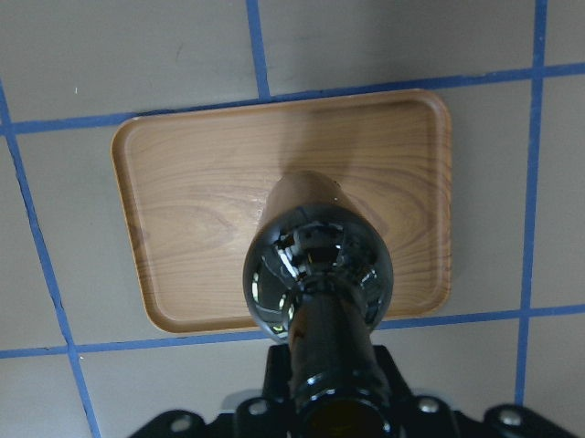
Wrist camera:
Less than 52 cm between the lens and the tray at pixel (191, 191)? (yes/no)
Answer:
Yes.
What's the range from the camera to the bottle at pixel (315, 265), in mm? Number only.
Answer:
181
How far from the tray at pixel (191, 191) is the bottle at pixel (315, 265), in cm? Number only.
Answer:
25.9
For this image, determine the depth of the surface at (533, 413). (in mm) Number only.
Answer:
108
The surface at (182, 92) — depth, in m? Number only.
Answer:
0.386
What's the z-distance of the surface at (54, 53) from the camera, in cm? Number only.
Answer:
37.8
